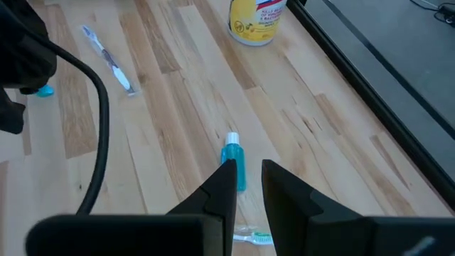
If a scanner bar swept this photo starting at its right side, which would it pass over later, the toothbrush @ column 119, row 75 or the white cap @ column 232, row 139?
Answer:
The toothbrush.
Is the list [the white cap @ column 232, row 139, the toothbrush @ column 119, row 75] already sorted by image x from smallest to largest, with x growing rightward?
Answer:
No.
